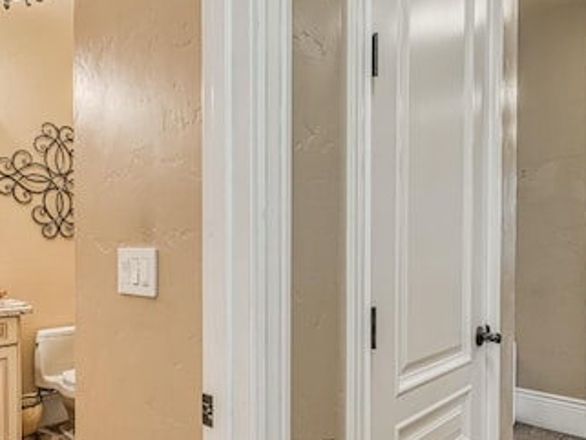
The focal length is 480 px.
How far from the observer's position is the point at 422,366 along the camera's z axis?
129 centimetres

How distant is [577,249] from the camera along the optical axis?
3306 mm

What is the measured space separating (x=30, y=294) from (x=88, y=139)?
2150mm

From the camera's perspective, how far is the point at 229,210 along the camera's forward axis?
0.89m

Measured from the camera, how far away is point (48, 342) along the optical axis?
2905mm

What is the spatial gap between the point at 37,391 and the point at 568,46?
4.11m

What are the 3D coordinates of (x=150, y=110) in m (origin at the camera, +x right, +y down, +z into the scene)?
(-0.35, -0.26, 1.14)

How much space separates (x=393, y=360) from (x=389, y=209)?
361 mm

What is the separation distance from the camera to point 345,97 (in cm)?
107

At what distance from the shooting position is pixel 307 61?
989 mm

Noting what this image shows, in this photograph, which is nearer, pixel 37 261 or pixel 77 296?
pixel 77 296

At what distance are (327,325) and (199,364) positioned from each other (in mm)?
284

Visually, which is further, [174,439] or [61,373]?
[61,373]

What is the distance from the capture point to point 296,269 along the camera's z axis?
3.07 ft

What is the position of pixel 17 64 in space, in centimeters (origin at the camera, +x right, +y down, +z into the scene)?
(-184, -102, 305)

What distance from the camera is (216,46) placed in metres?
0.93

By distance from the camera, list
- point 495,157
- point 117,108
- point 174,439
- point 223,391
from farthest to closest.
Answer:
1. point 495,157
2. point 117,108
3. point 174,439
4. point 223,391

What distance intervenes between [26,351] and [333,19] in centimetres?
292

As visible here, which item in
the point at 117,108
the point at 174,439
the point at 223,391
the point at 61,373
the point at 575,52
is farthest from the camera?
the point at 575,52

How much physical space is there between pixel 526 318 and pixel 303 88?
10.1ft

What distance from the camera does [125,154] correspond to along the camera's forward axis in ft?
4.01

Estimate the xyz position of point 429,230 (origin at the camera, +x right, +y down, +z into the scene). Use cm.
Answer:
(35, 4, 134)

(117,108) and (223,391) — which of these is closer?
(223,391)
